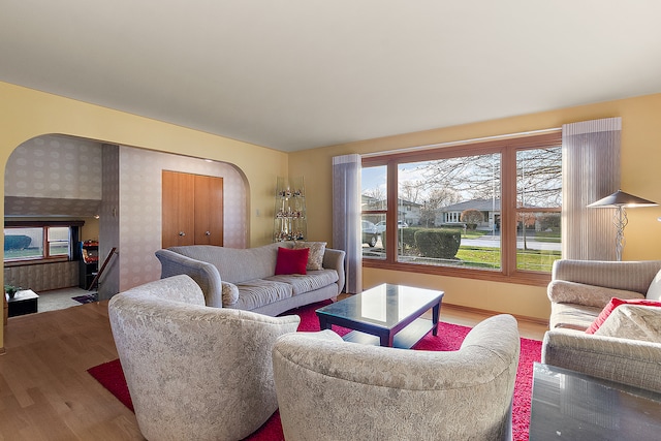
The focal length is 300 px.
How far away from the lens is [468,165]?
397 centimetres

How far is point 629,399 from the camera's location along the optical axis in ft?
2.72

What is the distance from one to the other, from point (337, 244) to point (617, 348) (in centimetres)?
381

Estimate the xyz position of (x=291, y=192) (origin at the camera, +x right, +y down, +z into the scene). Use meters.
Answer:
(-0.68, -0.49, 5.27)

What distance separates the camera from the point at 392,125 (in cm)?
388

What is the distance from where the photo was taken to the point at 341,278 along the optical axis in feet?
13.6

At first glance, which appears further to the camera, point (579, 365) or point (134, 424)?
point (134, 424)

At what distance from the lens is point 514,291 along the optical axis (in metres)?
3.56

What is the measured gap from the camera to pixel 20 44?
82.4 inches

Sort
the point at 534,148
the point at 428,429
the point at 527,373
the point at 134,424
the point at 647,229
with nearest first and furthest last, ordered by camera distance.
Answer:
the point at 428,429 → the point at 134,424 → the point at 527,373 → the point at 647,229 → the point at 534,148

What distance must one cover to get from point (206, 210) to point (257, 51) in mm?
3964

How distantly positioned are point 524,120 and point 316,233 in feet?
10.8

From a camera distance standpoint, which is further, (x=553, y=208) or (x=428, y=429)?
(x=553, y=208)

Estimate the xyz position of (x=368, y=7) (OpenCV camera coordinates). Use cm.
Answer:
(21, -120, 171)

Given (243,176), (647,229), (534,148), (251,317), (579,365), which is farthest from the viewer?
(243,176)

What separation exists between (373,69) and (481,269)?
9.18 feet

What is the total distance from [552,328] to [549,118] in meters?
2.41

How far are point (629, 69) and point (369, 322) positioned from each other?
2.88 metres

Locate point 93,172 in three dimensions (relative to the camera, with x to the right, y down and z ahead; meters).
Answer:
(-3.92, -0.79, 5.00)

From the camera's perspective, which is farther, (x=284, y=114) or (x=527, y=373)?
(x=284, y=114)

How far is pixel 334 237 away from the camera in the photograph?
4.76 m

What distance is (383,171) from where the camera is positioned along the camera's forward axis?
15.2ft

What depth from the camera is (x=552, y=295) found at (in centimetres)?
254
